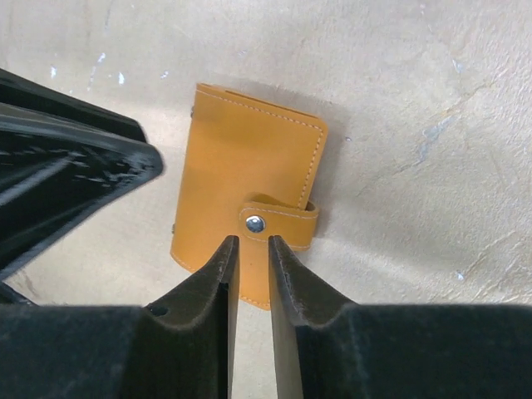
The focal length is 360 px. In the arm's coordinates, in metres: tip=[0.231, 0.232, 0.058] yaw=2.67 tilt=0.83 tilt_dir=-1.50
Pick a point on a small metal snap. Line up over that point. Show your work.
Small metal snap: at (253, 222)
Going straight down, the gripper lands at: (280, 228)
Gap right in the picture ≈ -0.014 m
Gap up in the picture ≈ 0.001 m
Picture right, in the arm's axes = (cos(yaw), sin(yaw)) = (cos(2.67), sin(2.67)) = (-0.891, 0.454)
Picture up, in the arm's axes = (-sin(yaw), cos(yaw)) = (-0.454, -0.891)
Move = gap right * picture right + gap up * picture up = -0.014 * (-0.891, 0.454) + 0.001 * (-0.454, -0.891) = (0.012, -0.007) m
Goal = tip + move = (0.231, 0.232) + (0.012, -0.007) = (0.243, 0.225) m
Distance to move = sqrt(0.012^2 + (-0.007)^2) = 0.014 m
Lined up already (within 0.02 m)? 0.014 < 0.02, so yes
